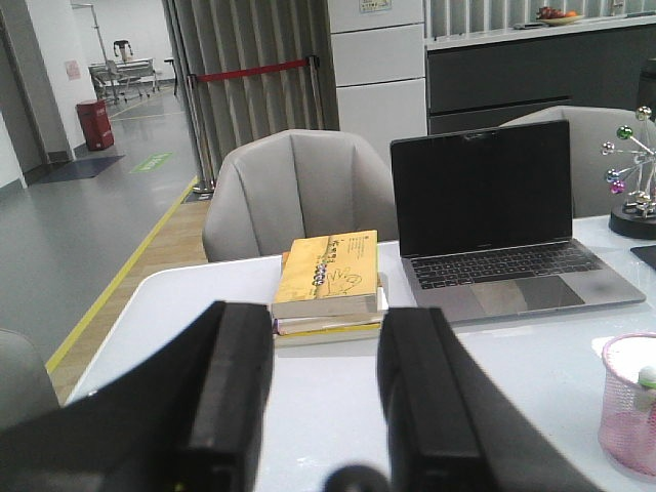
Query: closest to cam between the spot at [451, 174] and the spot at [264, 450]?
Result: spot at [264, 450]
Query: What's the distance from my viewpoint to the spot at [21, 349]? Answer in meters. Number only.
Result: 0.763
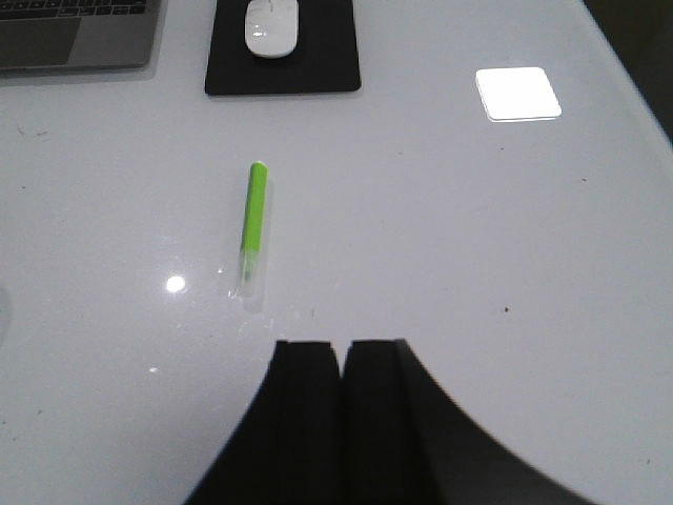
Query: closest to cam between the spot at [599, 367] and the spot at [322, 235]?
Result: spot at [599, 367]
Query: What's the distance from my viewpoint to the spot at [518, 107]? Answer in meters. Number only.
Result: 0.531
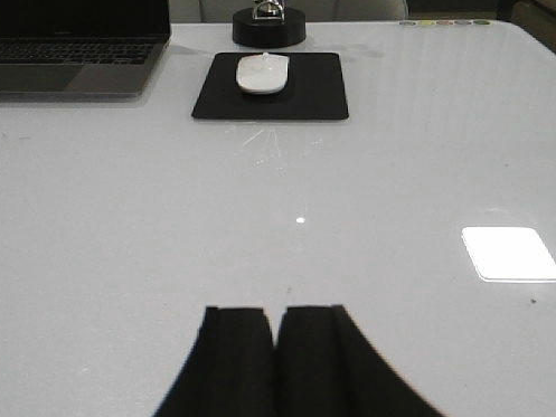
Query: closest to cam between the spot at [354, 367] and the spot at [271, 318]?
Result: spot at [354, 367]
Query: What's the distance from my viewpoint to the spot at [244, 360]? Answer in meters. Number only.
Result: 0.097
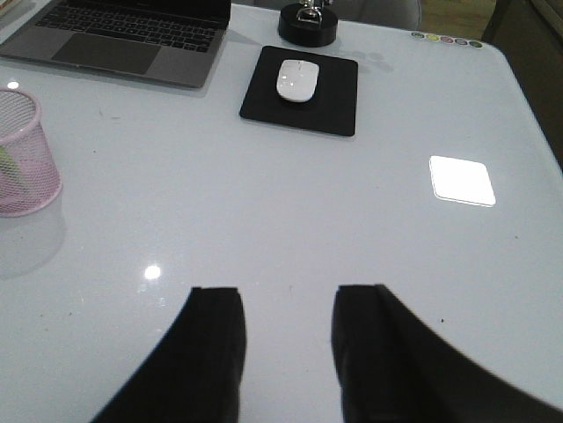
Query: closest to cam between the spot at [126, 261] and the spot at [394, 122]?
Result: spot at [126, 261]
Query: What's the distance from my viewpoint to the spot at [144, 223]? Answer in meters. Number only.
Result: 0.463
